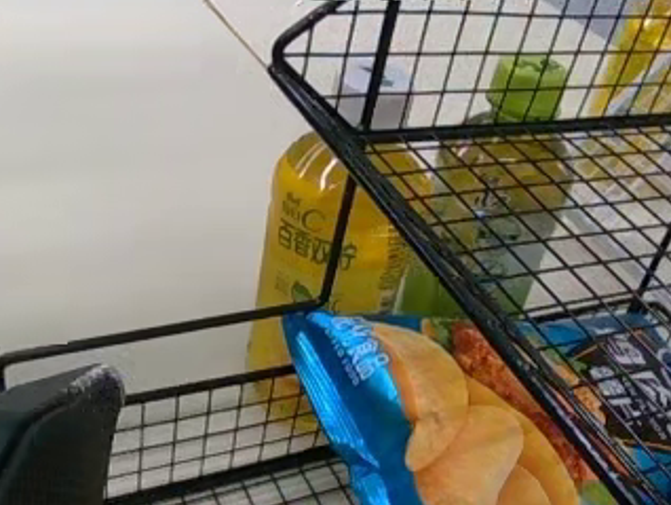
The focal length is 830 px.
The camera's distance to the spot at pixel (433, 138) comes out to 31.0 cm.
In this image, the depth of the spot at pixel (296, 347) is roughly 30.7 cm.
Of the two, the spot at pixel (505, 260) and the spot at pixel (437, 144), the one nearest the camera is the spot at pixel (437, 144).
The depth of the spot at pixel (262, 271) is 35.2 cm.
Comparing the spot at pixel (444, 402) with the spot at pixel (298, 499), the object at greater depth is the spot at pixel (298, 499).
